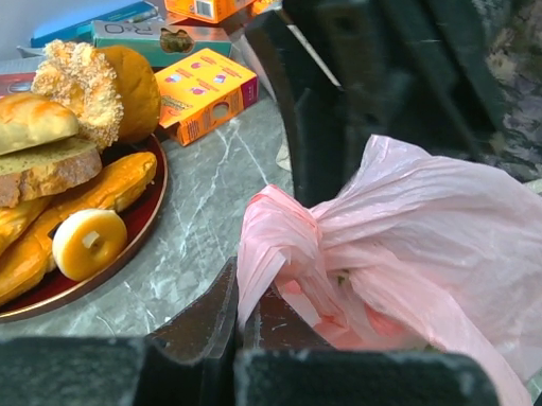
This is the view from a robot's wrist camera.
Between the spot at pixel column 154, row 178 and the knot seen at column 290, row 242, the distance is 15 inches.
The spot at pixel column 7, row 198 has a depth from the camera of 14 inches.
The real-world distance between the spot at pixel column 66, row 2 and the spot at pixel column 511, row 297 is approximately 27 inches.
